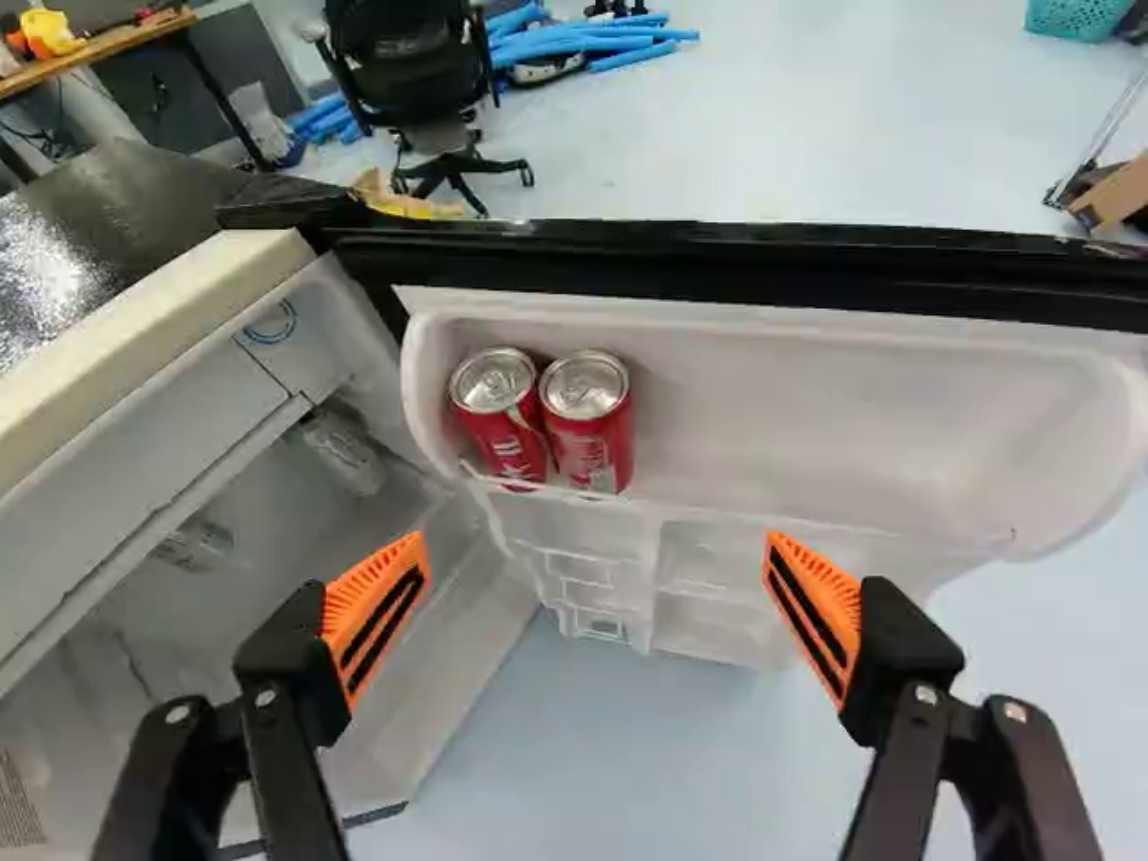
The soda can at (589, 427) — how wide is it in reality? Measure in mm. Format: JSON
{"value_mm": 53}
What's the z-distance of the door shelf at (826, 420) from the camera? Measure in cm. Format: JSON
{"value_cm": 27.1}
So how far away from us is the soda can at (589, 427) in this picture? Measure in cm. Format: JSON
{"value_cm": 24.7}
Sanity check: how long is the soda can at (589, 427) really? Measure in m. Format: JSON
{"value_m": 0.093}
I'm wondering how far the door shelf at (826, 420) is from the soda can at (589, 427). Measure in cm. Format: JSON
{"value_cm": 15.2}
